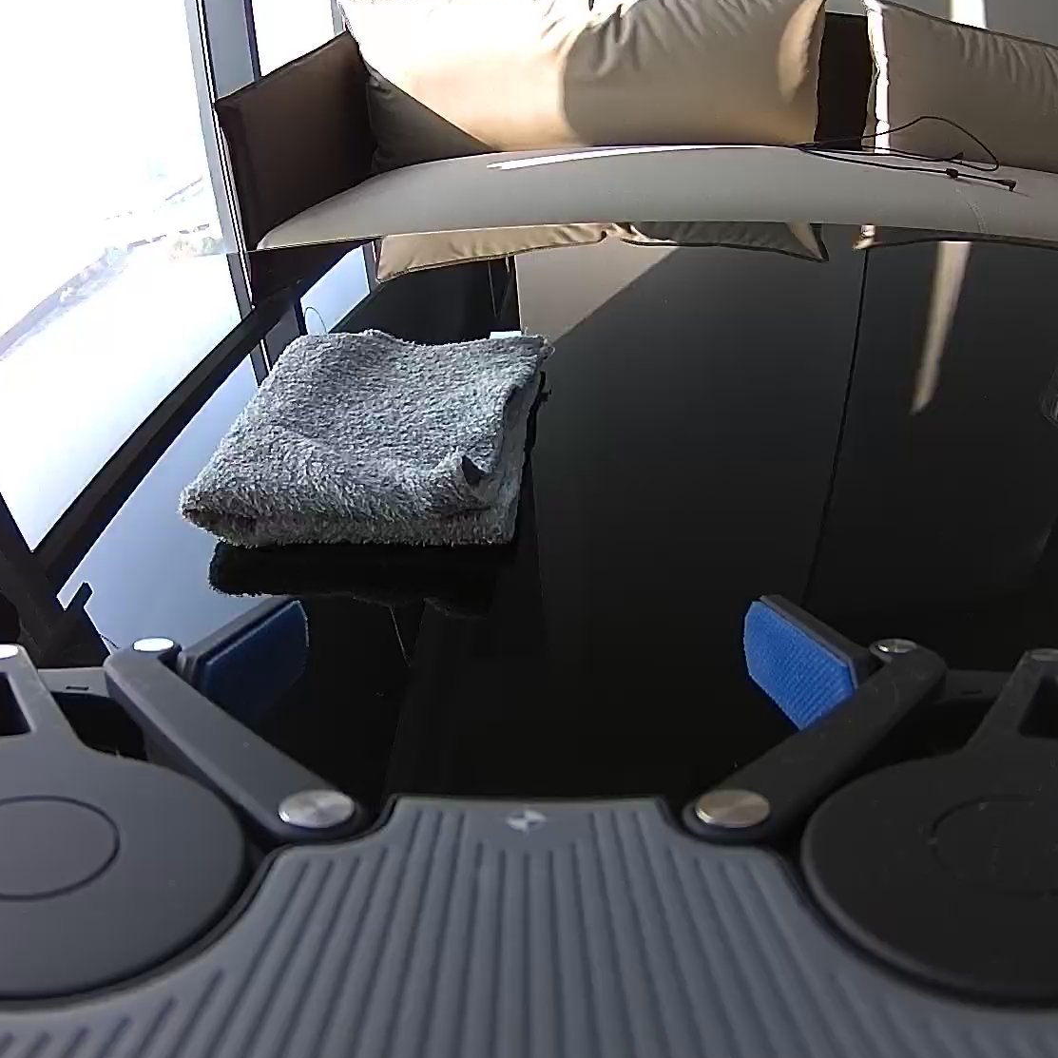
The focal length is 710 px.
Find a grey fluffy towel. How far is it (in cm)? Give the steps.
Pixel: (371, 435)
Edges: (223, 439), (524, 436)
Span in the image = √((524 - 223)² + (439 - 436)²) = 301 px
True span ≈ 12.9 cm
Depth = focal length × true span / span in the image = 710 × 12.9 / 301 = 30.4 cm
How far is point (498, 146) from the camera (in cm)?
130.3
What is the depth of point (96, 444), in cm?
34.3
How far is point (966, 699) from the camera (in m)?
0.076
